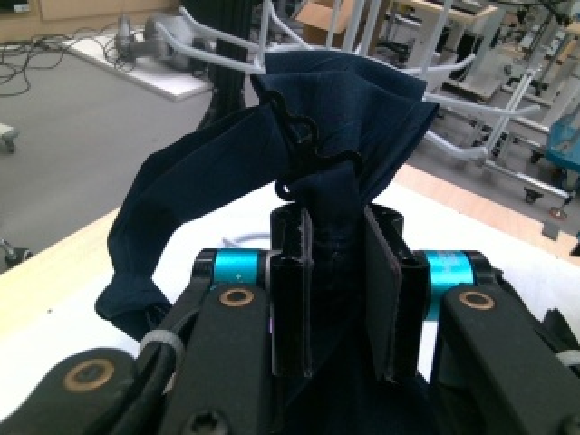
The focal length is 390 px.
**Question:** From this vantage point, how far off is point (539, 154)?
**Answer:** about 88.9 in

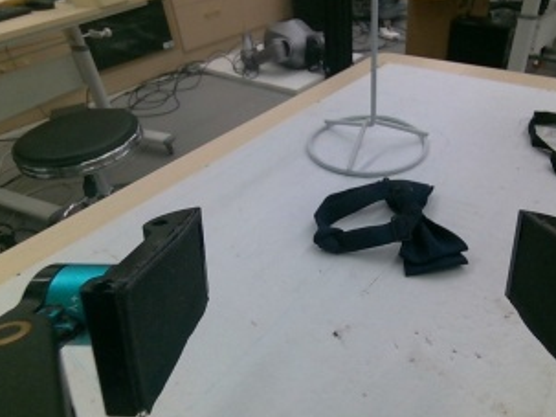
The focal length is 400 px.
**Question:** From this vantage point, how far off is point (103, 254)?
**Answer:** about 14.0 in

